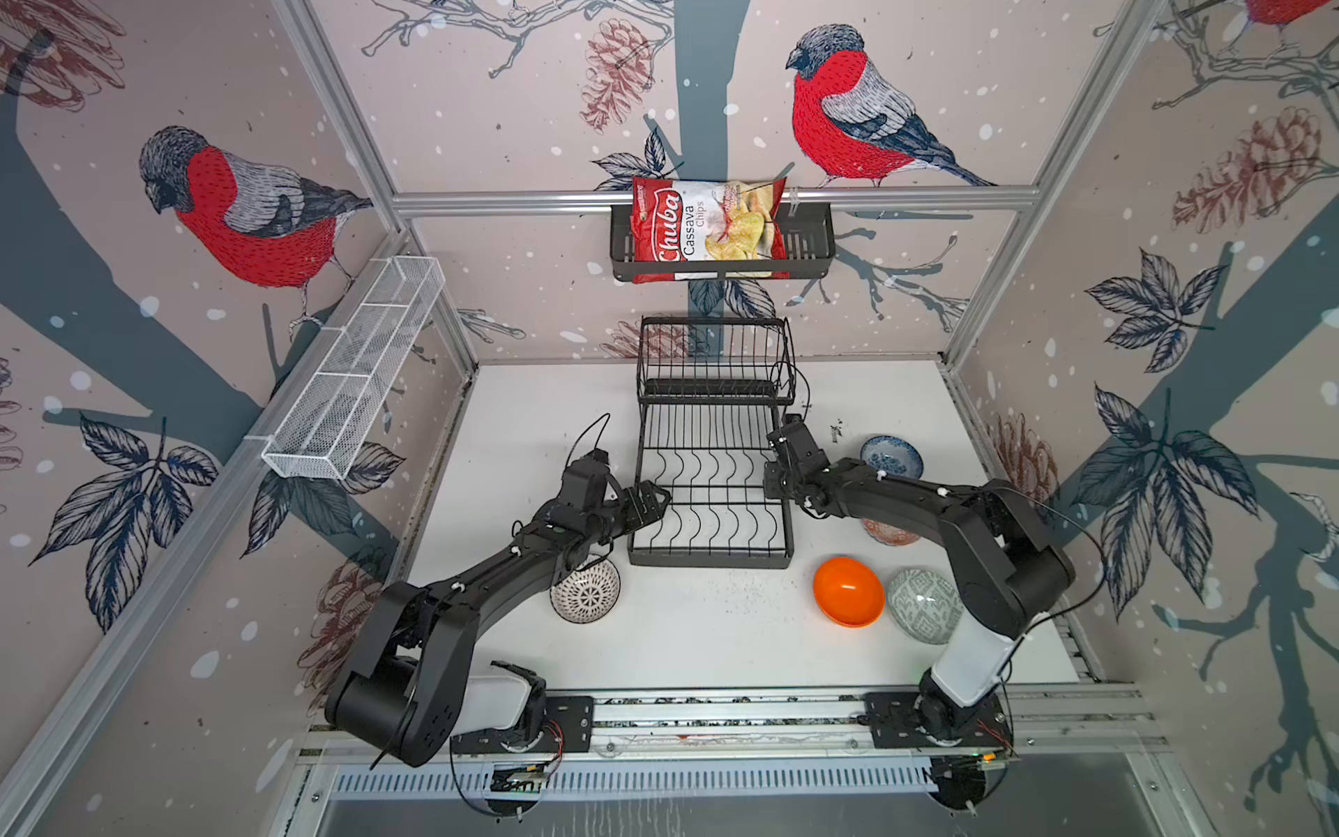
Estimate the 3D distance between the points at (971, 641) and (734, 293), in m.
0.822
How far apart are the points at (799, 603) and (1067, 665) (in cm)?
42.1
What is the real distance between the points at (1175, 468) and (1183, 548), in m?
0.109
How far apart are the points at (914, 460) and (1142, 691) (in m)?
0.469
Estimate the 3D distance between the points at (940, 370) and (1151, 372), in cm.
51.6
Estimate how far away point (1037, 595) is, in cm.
48.3
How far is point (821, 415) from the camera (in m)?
1.139
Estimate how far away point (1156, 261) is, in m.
0.725
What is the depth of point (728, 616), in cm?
85.1
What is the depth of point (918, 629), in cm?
82.4
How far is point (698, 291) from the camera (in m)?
1.163
